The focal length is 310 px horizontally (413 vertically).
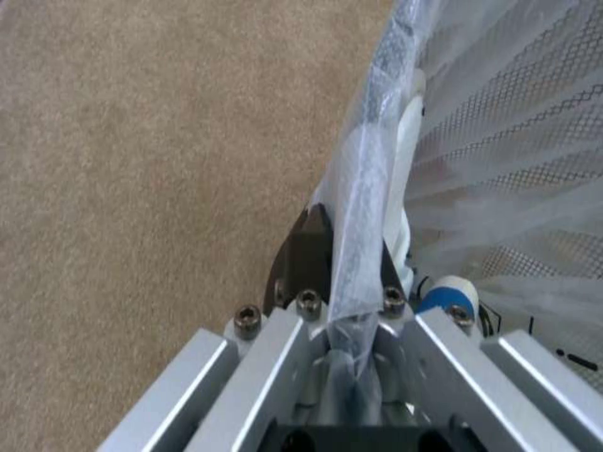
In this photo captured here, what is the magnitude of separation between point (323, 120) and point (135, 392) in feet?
1.195

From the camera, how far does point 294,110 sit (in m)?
0.469

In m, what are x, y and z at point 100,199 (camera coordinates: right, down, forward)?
(-0.236, -0.026, 0.358)

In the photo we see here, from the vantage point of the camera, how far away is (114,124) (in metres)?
0.392

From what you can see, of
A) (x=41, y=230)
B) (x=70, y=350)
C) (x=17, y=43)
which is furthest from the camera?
(x=17, y=43)

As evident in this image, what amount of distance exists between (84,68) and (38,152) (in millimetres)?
108

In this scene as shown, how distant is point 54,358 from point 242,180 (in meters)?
0.247

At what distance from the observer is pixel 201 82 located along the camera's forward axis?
444 millimetres

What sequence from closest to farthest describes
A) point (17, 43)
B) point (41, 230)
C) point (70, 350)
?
point (70, 350) < point (41, 230) < point (17, 43)

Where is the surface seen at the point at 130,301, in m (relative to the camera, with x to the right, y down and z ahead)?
(-0.185, 0.059, 0.332)

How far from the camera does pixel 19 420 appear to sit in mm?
281

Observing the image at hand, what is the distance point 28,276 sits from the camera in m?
0.318

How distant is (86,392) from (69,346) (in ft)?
0.130

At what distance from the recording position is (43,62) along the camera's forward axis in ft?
1.318

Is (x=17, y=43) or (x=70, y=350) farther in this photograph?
(x=17, y=43)

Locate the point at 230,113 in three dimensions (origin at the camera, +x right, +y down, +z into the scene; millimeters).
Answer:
(-100, -123, 439)

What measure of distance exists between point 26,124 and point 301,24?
1.347 feet

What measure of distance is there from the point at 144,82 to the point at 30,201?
6.92 inches

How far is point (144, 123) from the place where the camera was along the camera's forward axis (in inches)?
15.82

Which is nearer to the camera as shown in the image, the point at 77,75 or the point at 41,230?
the point at 41,230

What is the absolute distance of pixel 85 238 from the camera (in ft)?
1.120

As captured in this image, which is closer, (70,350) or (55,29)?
(70,350)

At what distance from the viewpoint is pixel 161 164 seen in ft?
1.280
